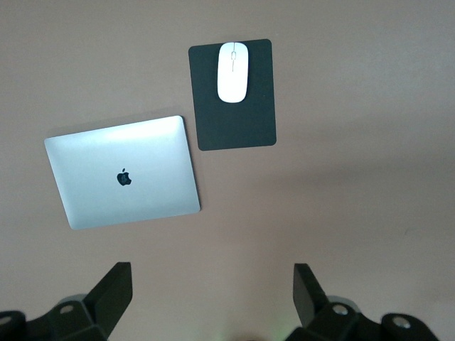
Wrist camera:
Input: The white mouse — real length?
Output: about 11.1 centimeters
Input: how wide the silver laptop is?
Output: about 20.9 centimeters
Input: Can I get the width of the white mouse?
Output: about 5.7 centimeters
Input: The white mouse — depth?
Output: about 51.9 centimeters
